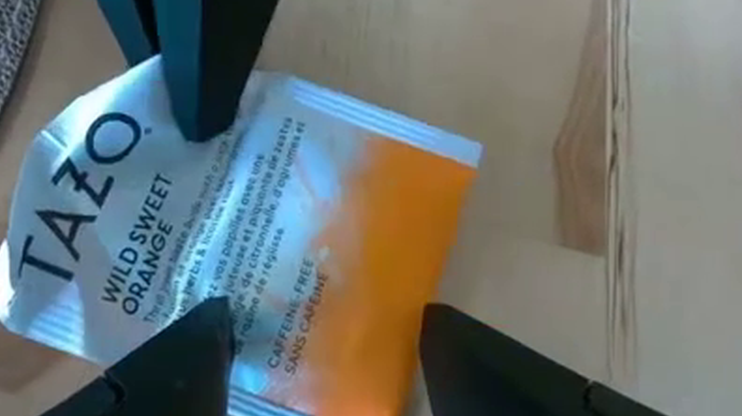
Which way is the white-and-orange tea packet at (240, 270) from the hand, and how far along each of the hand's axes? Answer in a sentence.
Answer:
Getting the fingertips onto the white-and-orange tea packet at (240, 270) requires moving 0.017 m left, 0.011 m up and 0.002 m forward.
